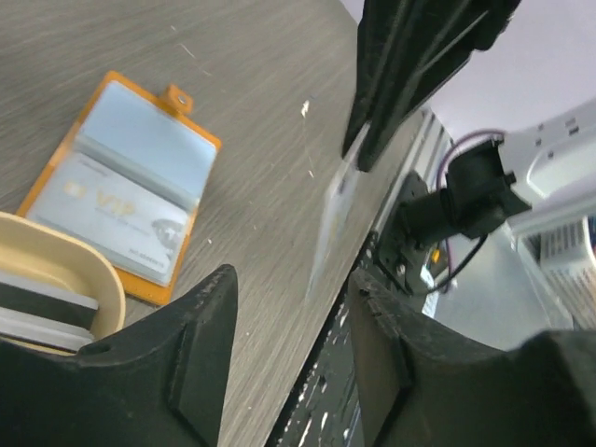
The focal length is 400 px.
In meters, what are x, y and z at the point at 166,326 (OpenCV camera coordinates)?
(-0.028, 0.022, 0.086)

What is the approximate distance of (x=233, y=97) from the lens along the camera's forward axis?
398 mm

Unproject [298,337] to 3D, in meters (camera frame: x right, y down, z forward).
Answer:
(0.001, 0.097, 0.344)

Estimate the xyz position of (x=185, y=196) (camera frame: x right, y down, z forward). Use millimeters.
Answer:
(-85, -20, 304)

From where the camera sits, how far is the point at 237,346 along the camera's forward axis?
0.988 feet

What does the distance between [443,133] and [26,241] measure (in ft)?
2.26

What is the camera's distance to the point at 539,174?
0.38 meters

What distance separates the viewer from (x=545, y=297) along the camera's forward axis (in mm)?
777

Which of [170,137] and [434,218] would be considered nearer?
[170,137]

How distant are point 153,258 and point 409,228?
32.9 centimetres

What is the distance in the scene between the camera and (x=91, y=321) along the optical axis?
9.03 inches

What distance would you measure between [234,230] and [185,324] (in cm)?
25.5

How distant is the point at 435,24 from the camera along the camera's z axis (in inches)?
5.31

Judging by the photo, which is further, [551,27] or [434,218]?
[551,27]

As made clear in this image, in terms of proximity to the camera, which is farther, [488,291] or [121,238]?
[488,291]

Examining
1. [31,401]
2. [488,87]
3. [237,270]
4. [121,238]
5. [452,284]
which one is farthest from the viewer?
[488,87]

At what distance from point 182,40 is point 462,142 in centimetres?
54.3

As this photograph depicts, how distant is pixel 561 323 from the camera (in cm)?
78.1

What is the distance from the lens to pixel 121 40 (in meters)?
0.33

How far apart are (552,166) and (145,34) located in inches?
15.26

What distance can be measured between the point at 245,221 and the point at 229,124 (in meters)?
0.10

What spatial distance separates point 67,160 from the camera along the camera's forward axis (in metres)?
0.26

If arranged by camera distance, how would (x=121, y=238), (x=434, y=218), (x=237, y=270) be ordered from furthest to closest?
(x=434, y=218) → (x=237, y=270) → (x=121, y=238)
